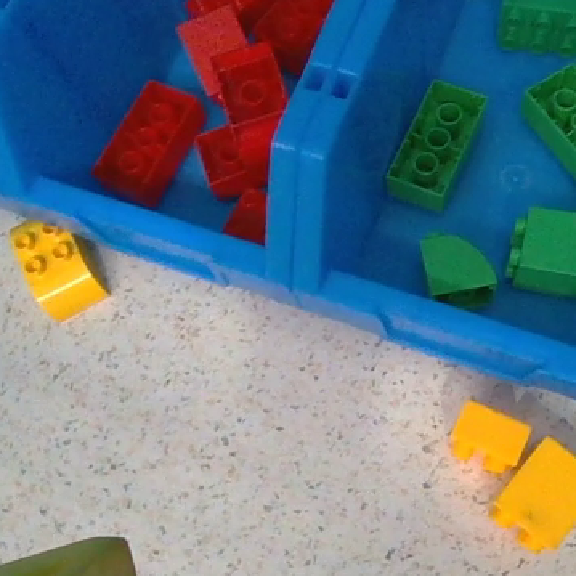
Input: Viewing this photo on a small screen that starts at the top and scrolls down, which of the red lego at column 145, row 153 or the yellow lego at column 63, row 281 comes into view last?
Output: The yellow lego
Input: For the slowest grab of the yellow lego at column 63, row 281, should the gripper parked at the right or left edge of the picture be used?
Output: Right
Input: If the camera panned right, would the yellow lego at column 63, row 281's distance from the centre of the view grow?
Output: Yes
